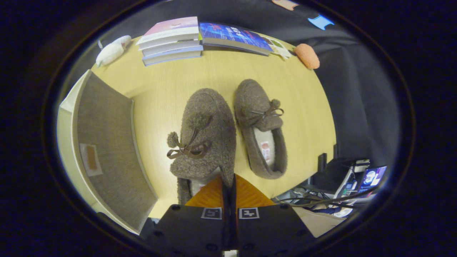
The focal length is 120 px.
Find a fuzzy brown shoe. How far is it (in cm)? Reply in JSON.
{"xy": [257, 111], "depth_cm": 19.9}
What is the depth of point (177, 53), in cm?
20.8
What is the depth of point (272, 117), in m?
0.195
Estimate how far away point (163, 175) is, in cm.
19.4
